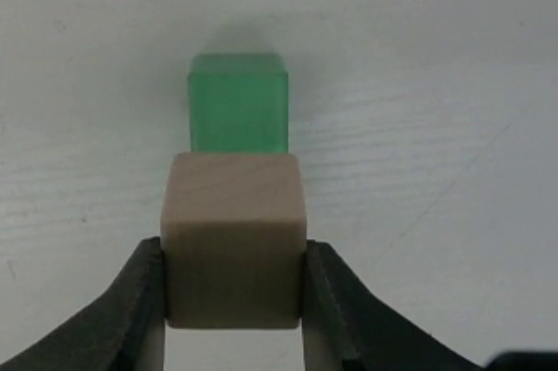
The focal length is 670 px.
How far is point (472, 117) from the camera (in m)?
0.230
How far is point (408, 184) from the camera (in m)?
0.238
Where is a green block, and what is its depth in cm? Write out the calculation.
Location: (236, 90)
Opposite edges: (191, 103), (287, 103)
Size in the image = 287 - 191 = 96 px
Physical size ≈ 2.8 cm
Distance = focal length * physical size / size in the image = 670 * 2.8 / 96 = 19.5 cm
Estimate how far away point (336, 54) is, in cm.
22.1
